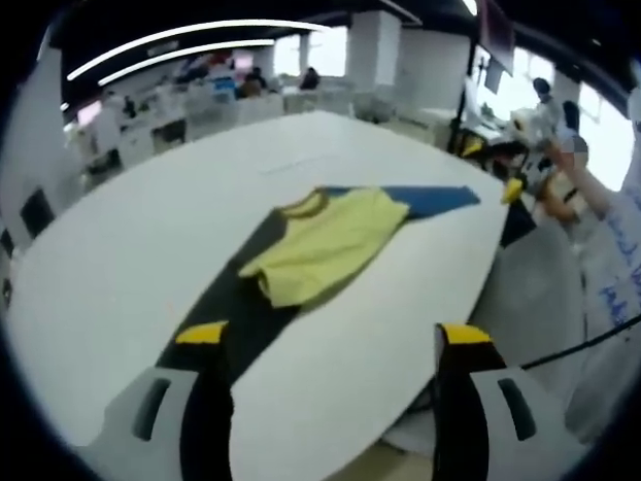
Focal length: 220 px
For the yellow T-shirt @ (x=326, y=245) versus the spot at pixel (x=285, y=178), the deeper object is the spot at pixel (x=285, y=178).
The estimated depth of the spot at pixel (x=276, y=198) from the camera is 48.2 cm.
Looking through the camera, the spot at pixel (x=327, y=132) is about 86.9 cm away.
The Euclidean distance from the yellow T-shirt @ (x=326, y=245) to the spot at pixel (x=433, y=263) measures 19.2 cm.
